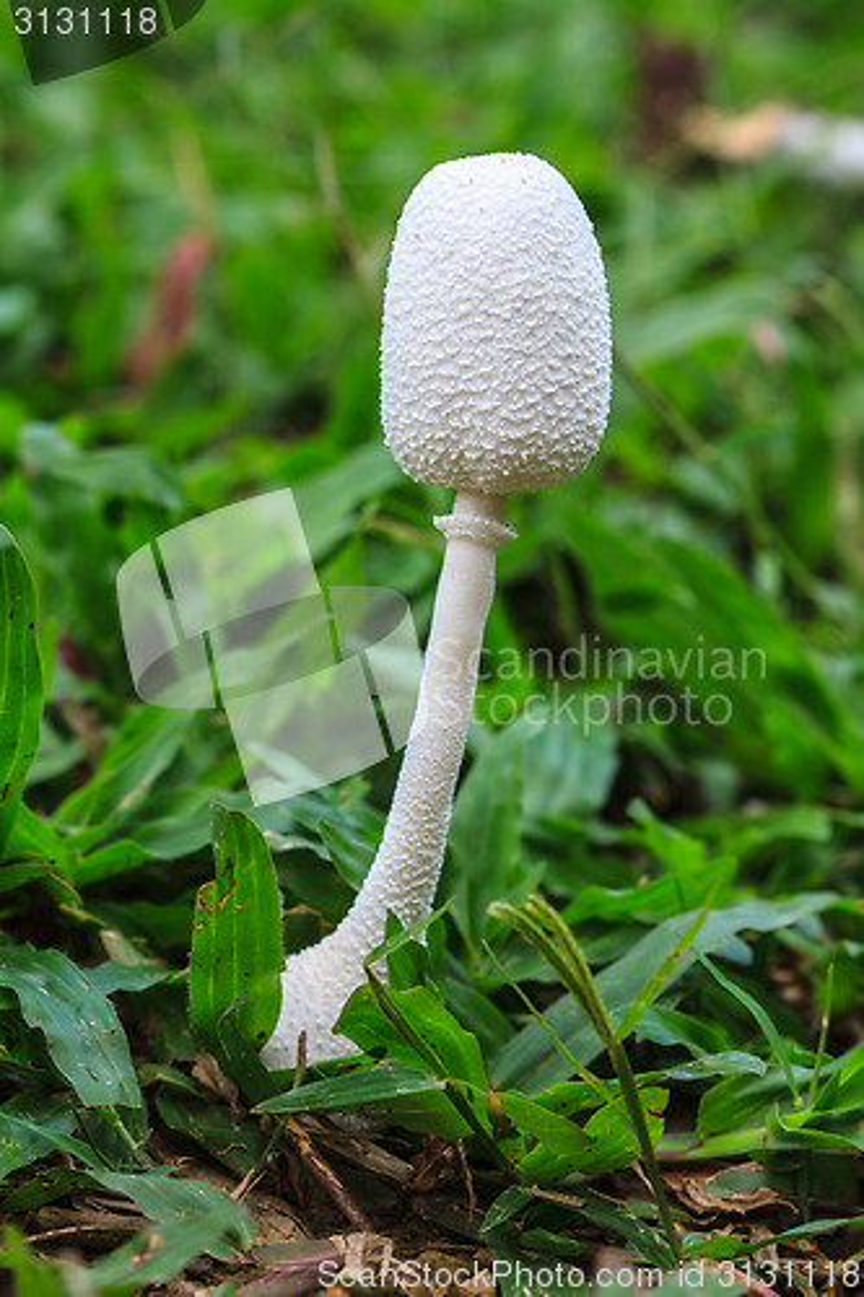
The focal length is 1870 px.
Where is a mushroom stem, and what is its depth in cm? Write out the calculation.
Location: (413, 792)
Endpoints: (315, 1057), (502, 496)
Size in pixels = sqrt((502 - 315)**2 + (1057 - 496)**2) = 591 px
True size ~ 7.3 cm
Depth = focal length * true size / size in pixels = 1870 * 7.3 / 591 = 23.1 cm
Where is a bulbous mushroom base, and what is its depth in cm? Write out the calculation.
Location: (315, 1002)
Endpoints: (289, 1067), (341, 935)
Size in pixels = sqrt((341 - 289)**2 + (1067 - 935)**2) = 142 px
True size ~ 1.8 cm
Depth = focal length * true size / size in pixels = 1870 * 1.8 / 142 = 23.7 cm
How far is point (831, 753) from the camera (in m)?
0.320
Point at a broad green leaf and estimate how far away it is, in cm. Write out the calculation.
Location: (631, 981)
Endpoints: (494, 1075), (831, 893)
Size in pixels = sqrt((831 - 494)**2 + (1075 - 893)**2) = 383 px
True size ~ 5.2 cm
Depth = focal length * true size / size in pixels = 1870 * 5.2 / 383 = 25.4 cm
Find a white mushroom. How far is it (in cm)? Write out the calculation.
Location: (481, 442)
Endpoints: (348, 1049), (535, 162)
Size in pixels = sqrt((535 - 348)**2 + (1049 - 162)**2) = 906 px
True size ~ 10.4 cm
Depth = focal length * true size / size in pixels = 1870 * 10.4 / 906 = 21.5 cm
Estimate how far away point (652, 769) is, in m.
0.335
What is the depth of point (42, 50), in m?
0.243
